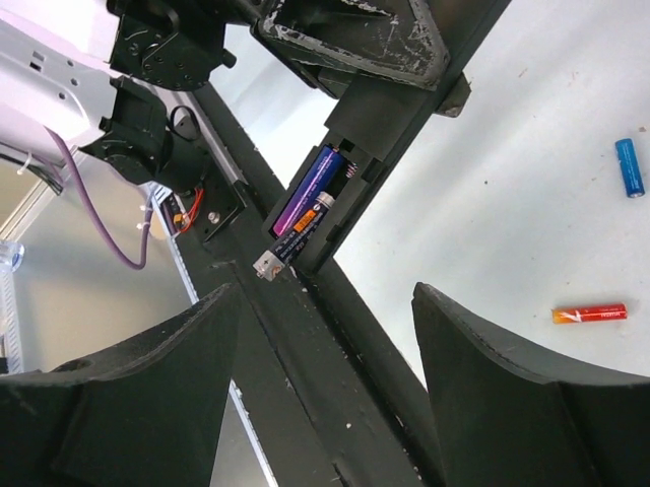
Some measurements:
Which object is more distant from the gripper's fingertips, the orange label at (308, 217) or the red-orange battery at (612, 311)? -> red-orange battery
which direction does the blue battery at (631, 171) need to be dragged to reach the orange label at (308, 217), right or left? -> left
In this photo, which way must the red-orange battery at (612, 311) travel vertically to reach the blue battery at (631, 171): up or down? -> up
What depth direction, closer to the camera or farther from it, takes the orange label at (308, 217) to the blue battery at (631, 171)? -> farther
